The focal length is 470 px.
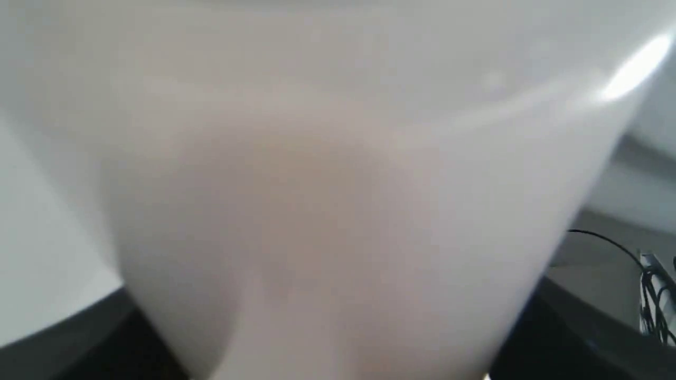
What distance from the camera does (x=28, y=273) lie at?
0.263 m

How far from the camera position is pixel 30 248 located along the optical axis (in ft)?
0.874

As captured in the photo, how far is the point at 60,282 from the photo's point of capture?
273 mm

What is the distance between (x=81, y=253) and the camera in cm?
28.3

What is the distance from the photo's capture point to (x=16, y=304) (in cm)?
25.7

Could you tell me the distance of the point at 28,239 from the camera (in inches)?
10.48

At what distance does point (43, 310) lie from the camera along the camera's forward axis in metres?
0.265

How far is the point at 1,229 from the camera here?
0.259 m
